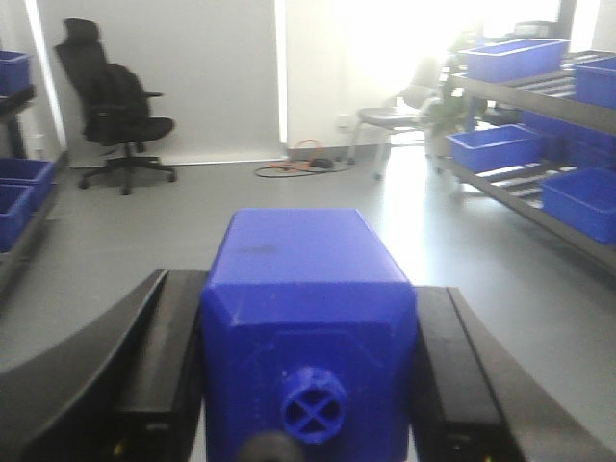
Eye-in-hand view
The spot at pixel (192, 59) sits 3.36 meters from the camera.
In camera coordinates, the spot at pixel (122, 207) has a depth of 2.88 meters.
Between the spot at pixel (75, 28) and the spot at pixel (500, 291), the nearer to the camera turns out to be the spot at pixel (500, 291).
